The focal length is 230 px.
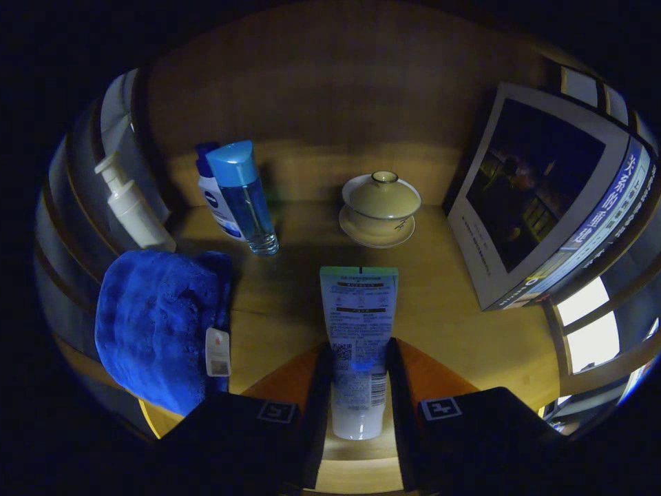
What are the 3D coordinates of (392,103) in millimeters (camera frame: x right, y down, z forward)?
(61, -184, 193)

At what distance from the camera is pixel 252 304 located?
220 millimetres

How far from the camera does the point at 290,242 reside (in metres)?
0.28

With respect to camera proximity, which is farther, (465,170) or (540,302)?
(465,170)

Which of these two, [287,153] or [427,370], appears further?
[287,153]

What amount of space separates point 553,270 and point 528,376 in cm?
14.2

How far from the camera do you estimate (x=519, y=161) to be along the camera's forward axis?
0.436 feet

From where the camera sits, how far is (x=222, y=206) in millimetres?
220

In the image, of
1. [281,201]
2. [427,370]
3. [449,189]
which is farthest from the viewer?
[281,201]

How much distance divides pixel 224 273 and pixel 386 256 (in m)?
0.18

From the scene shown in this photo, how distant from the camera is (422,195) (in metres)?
0.30

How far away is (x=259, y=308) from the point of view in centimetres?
21.6

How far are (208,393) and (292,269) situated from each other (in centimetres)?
17.3

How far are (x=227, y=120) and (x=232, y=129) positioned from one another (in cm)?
1.8

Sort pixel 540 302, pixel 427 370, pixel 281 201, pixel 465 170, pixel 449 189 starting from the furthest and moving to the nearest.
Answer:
pixel 281 201 → pixel 449 189 → pixel 465 170 → pixel 540 302 → pixel 427 370

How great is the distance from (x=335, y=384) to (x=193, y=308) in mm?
124

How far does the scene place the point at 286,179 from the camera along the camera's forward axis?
0.30 m

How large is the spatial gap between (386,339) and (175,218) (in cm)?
39.9

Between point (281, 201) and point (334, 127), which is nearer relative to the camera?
point (334, 127)

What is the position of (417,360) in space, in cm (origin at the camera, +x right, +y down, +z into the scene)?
(4.5, 7.0, 10.1)

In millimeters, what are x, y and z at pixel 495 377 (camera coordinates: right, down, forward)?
(159, 148, 142)

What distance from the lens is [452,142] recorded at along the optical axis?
0.22m

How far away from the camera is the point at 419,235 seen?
0.28 meters
